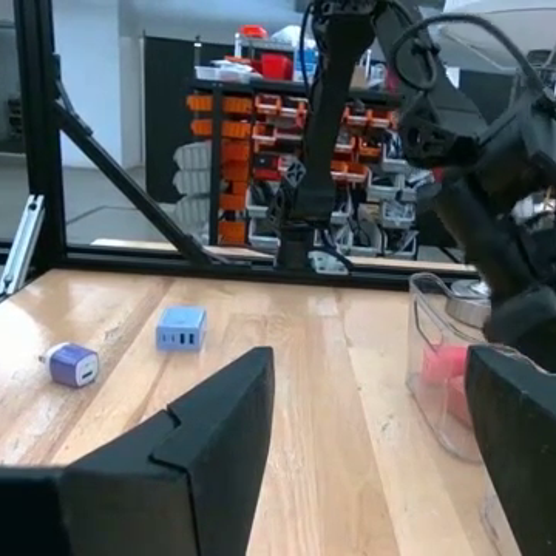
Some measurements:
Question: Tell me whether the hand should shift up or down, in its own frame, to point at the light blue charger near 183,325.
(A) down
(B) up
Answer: A

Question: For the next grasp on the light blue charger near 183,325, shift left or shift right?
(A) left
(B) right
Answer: A

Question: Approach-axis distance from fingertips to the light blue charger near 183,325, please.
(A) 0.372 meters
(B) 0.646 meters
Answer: A

